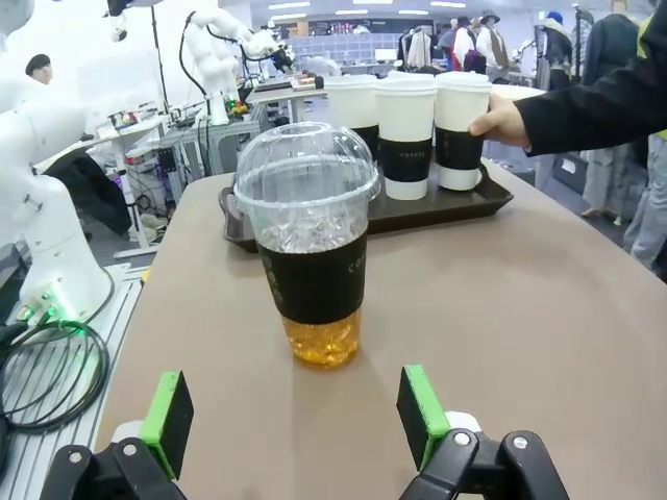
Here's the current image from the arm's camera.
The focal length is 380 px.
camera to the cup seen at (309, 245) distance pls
0.22 meters

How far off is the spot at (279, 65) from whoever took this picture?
2.18 meters

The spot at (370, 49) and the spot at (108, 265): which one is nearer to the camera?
the spot at (108, 265)

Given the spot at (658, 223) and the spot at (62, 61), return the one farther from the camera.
the spot at (62, 61)

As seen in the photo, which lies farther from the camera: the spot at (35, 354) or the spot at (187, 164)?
the spot at (187, 164)

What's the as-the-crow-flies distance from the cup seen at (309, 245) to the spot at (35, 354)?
0.61 meters

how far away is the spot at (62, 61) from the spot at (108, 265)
1.47 meters

